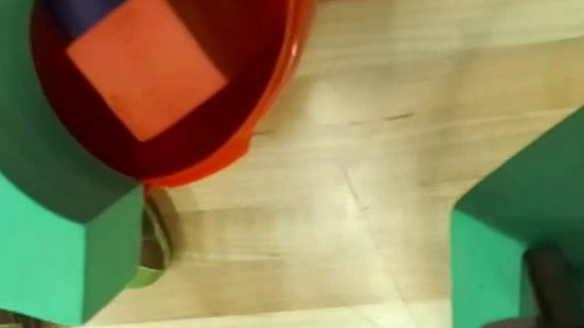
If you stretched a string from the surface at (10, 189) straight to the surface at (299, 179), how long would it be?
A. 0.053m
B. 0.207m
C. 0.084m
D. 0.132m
D.
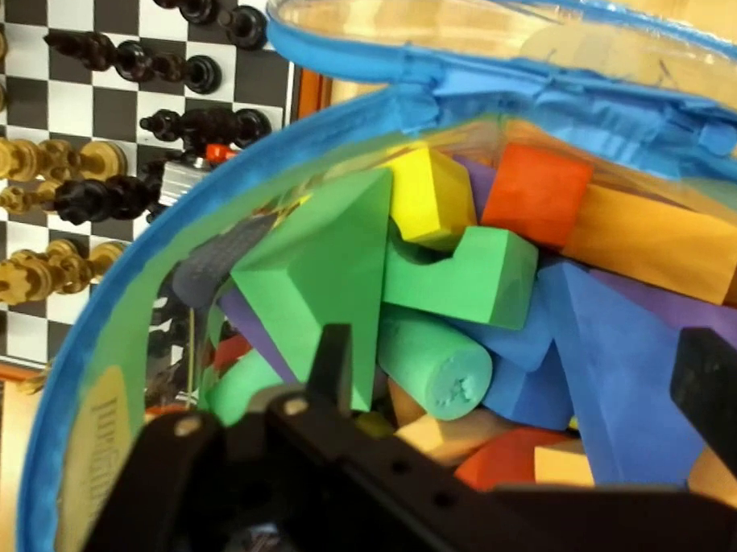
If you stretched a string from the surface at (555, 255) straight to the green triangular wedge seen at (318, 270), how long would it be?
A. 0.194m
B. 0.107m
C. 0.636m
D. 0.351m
B.
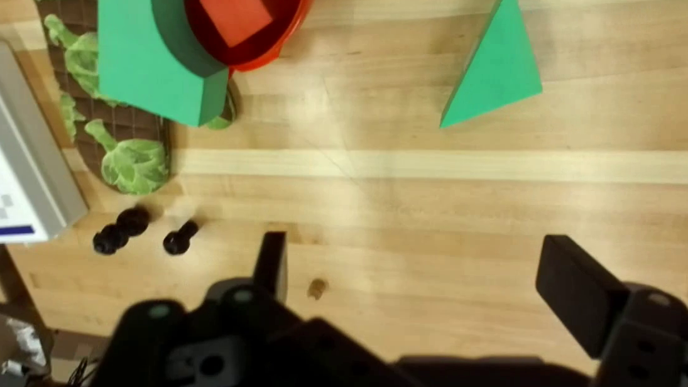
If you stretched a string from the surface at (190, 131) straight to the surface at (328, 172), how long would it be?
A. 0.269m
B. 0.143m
B.
